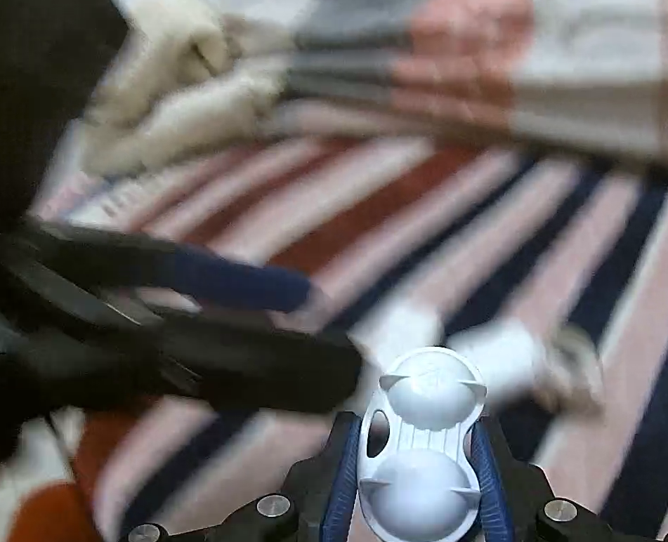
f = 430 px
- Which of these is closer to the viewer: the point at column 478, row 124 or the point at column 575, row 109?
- the point at column 575, row 109
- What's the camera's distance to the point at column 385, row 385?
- 10.6 cm
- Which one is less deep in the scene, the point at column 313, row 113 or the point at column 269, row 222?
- the point at column 269, row 222
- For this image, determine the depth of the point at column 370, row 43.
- 52.4 cm
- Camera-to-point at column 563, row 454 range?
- 17.0 cm
